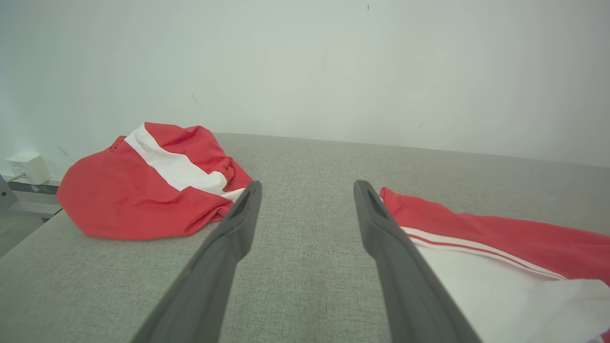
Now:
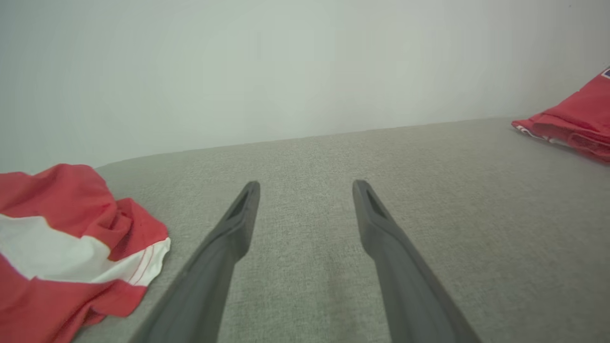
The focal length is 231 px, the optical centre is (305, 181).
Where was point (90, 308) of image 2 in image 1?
[218, 211]
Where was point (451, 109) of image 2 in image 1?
[476, 143]
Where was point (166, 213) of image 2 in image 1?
[251, 172]
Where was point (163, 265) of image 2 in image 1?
hidden
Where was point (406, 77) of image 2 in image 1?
[440, 109]
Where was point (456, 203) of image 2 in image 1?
[450, 205]
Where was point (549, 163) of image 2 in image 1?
[535, 196]
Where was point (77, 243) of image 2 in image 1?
[208, 175]
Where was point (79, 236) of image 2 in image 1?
[207, 171]
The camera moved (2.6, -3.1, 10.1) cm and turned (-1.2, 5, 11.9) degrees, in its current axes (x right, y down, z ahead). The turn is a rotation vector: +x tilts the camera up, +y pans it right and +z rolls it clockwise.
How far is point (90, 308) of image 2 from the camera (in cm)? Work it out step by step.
Same point in image 1: (218, 211)
Lens distortion: too large to triangulate
Depth by eye ≈ 13.3 cm
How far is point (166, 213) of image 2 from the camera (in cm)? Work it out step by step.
Same point in image 1: (251, 172)
Lens distortion: small
With the camera's turn undone = (251, 172) rotated by (1.2, -5, -11.9) degrees = (228, 181)
Parallax in x = 228 − 166 = 62 px
Pixels from centre = 228 − 305 = -77 px
Depth = (focal length × move right − pixels from centre × move ahead) ÷ parallax = (231 × 2.6 − (-77) × 10.1) ÷ 62 = (600.6 − (-777.7)) ÷ 62 = 1378.3 ÷ 62 = 22.2 cm
